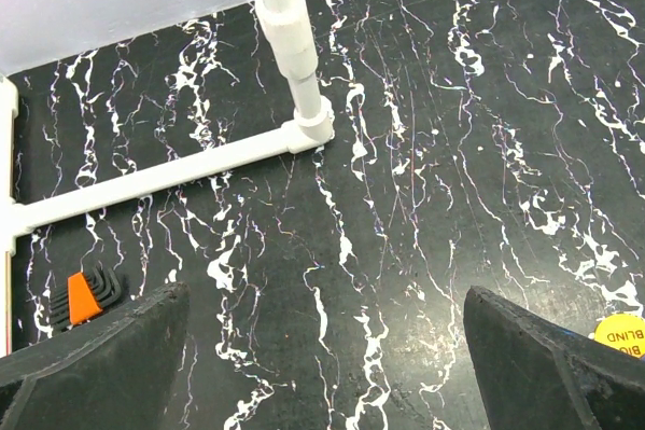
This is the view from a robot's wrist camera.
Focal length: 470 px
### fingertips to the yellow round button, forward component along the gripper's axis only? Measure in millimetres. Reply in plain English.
105mm more.

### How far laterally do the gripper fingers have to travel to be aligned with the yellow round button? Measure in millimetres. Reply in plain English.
245mm right, more or less.

